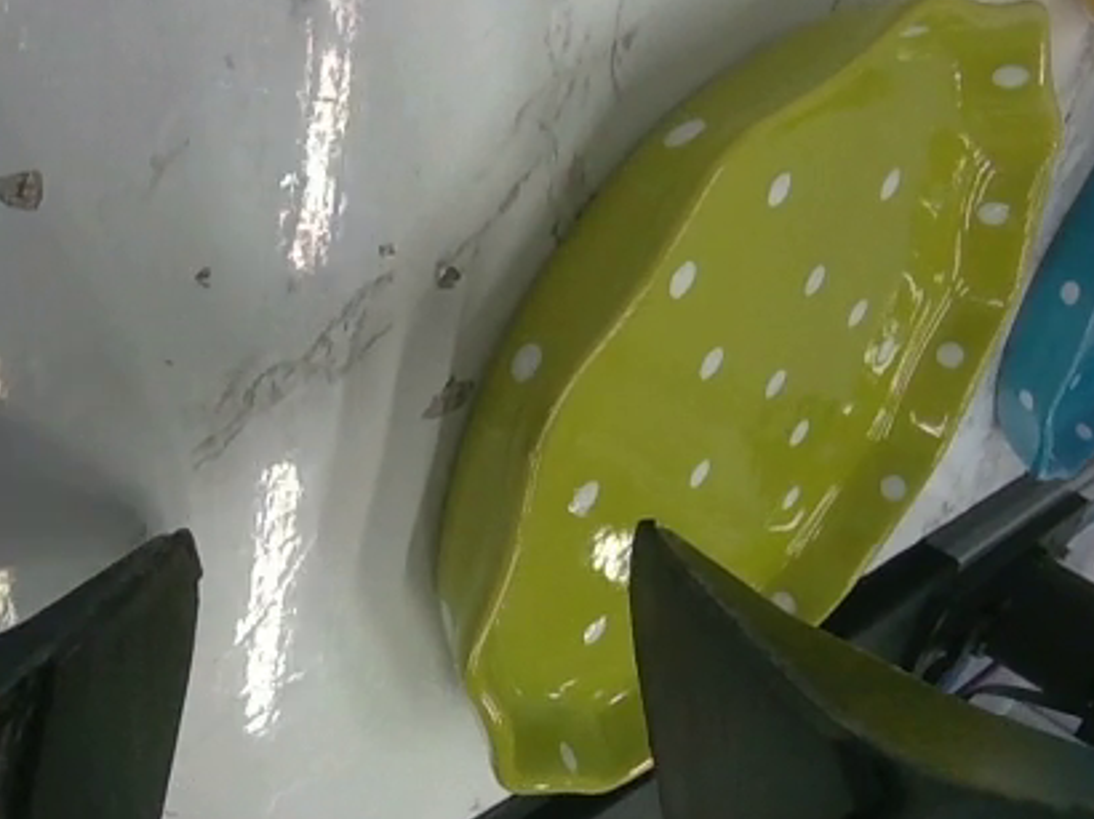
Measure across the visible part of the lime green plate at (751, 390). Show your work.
Actual size ≈ 16.6 cm
Edge pixels: (486, 728), (998, 2)
Size in the image = √((998 - 486)² + (728 - 2)²) = 888 px
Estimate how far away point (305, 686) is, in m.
0.197
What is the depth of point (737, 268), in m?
0.207
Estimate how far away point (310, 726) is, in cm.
20.4
